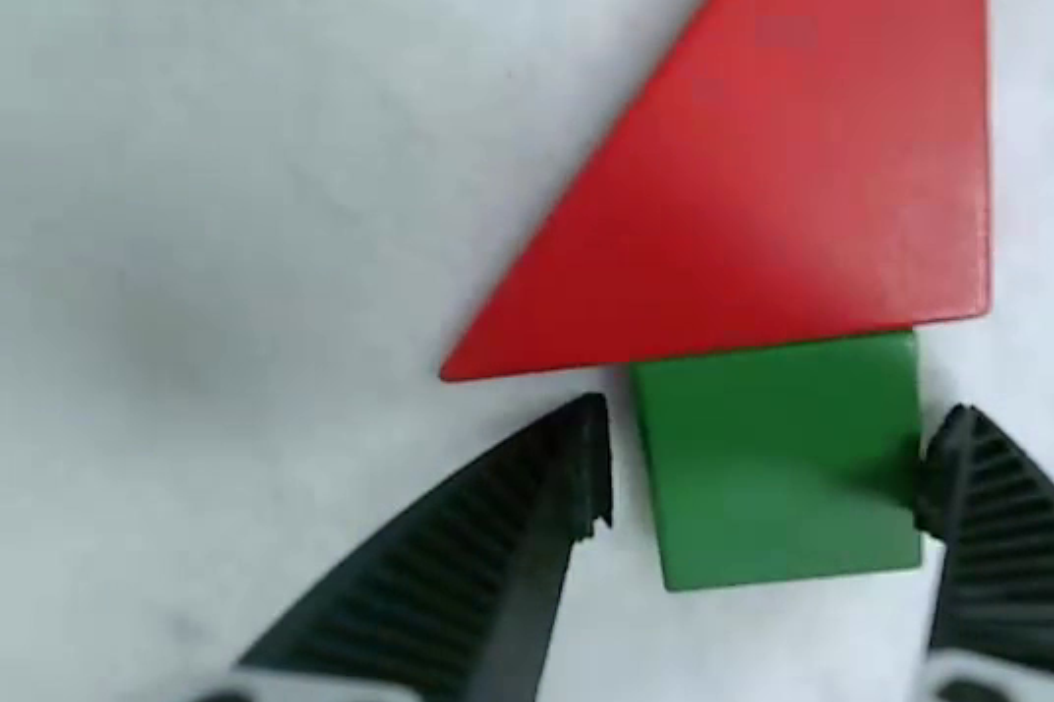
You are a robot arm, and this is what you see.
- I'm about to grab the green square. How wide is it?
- 1.3 inches
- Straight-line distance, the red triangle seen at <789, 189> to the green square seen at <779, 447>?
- 1.3 inches
